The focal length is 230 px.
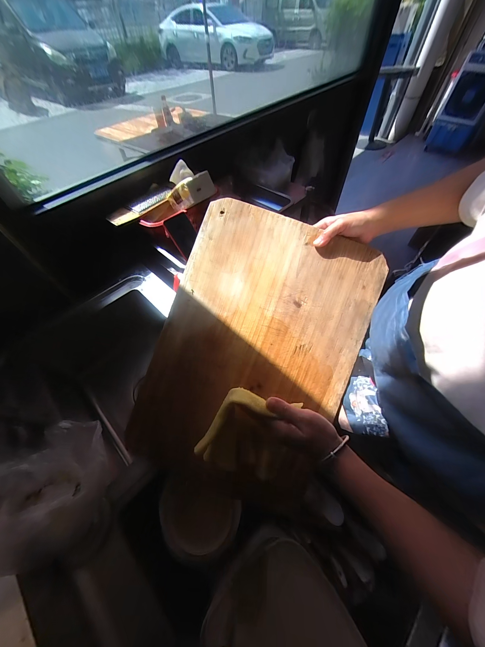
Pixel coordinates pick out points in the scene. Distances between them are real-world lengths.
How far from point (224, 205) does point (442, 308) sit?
352 mm

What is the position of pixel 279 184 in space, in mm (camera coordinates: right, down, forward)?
(157, -590, 987)

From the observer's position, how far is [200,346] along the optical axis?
41.1 centimetres

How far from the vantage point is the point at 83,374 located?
69.0 cm

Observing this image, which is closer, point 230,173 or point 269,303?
point 269,303

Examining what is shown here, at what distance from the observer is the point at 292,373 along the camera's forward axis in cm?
39.9

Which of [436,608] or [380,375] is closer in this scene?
[380,375]

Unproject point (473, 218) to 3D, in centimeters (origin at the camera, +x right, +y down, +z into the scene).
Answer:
(29.4, -13.3, 29.6)

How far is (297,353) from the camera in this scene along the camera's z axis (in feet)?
1.310

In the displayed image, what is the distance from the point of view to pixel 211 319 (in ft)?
1.339

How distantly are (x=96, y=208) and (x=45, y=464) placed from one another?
606mm

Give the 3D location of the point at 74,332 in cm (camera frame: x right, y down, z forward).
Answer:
(-49.1, 2.6, 68.0)

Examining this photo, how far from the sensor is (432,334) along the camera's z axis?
22.4 centimetres

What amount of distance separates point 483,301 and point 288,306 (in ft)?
0.795

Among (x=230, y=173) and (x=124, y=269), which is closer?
(x=124, y=269)

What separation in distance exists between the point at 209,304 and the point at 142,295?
35.8 centimetres

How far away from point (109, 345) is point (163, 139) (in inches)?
64.33

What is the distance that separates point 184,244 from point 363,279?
49.5 cm

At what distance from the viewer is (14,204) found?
23.96 inches

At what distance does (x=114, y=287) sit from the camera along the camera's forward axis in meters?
0.694

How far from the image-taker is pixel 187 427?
0.394 m

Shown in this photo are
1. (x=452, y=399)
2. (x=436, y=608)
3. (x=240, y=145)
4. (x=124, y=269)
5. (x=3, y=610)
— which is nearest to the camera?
(x=452, y=399)

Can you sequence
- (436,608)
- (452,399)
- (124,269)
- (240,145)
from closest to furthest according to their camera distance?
(452,399) → (436,608) → (124,269) → (240,145)
